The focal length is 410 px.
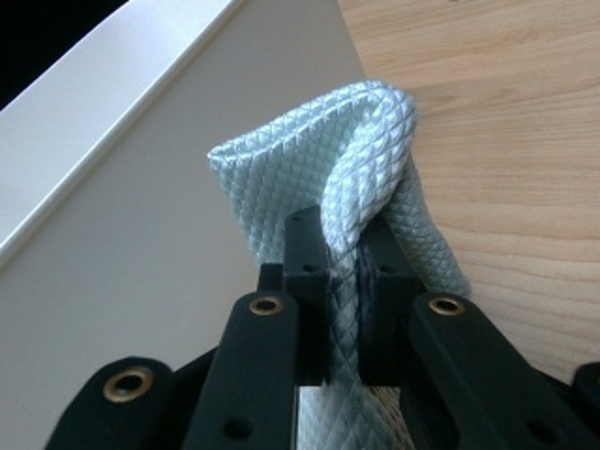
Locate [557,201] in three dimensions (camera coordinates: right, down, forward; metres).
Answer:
(0.126, -0.011, 0.201)

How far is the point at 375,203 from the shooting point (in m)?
0.092

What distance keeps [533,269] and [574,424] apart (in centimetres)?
15.6

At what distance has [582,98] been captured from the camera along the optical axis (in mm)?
233

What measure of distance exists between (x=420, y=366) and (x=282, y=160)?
0.053 m

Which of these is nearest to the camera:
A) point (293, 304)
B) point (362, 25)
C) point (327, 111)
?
point (293, 304)

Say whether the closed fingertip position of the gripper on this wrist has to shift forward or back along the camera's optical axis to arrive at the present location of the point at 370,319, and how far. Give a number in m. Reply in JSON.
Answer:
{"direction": "back", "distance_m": 0.035}

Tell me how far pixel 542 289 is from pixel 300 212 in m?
0.134

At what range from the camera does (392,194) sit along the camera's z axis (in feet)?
0.318

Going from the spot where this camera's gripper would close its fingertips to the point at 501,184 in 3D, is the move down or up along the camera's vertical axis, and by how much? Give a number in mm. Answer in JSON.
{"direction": "up", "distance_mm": 28}

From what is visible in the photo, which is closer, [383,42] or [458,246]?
[458,246]

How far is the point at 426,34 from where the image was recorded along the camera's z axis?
35.7 centimetres

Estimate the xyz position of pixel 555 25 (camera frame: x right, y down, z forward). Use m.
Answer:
(0.177, -0.138, 0.283)

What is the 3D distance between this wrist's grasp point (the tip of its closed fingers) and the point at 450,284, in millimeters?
39

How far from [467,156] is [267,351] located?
22.2 cm

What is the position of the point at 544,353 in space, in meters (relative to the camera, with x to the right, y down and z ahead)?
(0.097, 0.051, 0.162)

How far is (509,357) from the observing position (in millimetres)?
58

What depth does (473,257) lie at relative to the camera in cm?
20.3

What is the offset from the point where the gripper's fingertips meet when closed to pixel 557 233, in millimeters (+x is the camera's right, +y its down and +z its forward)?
(113, -2, 78)

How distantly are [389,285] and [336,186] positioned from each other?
1.14 inches

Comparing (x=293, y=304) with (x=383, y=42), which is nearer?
(x=293, y=304)

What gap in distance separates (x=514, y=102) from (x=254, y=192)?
0.226m

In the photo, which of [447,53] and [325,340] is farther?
[447,53]

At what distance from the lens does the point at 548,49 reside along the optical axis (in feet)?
0.890

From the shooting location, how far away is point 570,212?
194 mm

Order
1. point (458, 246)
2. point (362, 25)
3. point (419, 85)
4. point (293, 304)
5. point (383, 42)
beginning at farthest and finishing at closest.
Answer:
1. point (362, 25)
2. point (383, 42)
3. point (419, 85)
4. point (458, 246)
5. point (293, 304)

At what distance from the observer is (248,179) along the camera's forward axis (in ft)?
0.313
